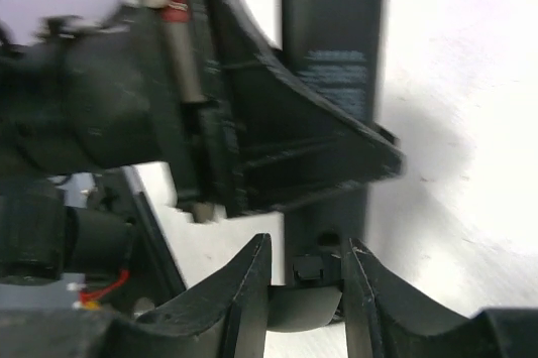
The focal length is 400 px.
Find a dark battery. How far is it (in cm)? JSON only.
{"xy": [330, 11], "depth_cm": 16.0}
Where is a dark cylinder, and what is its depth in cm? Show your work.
Pixel: (72, 106)
Edge pixels: (62, 38), (78, 172)
Span in pixels = √((78 - 62)² + (172 - 38)²) = 135 px
Real span ≈ 5.3 cm
Depth = focal length × real span / span in pixels = 400 × 5.3 / 135 = 15.7 cm
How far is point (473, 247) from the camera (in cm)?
22.6
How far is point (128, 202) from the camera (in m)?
0.413
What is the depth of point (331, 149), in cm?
17.7
